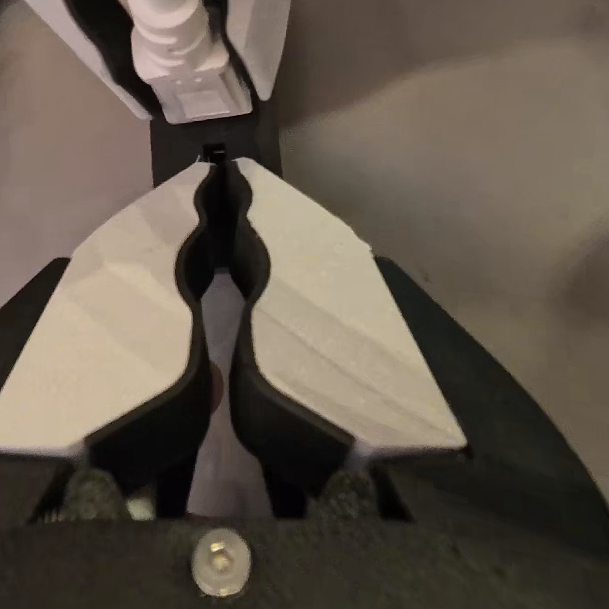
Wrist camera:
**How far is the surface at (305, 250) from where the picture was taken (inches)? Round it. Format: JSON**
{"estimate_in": 4}

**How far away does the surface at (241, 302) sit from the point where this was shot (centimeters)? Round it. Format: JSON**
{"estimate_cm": 16}

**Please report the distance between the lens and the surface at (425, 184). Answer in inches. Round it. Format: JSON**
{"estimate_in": 7}

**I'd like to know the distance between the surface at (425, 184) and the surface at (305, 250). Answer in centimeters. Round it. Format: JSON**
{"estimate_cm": 8}

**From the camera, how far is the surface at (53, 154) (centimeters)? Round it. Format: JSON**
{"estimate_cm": 16}

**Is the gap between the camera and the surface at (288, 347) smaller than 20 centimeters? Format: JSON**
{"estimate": true}

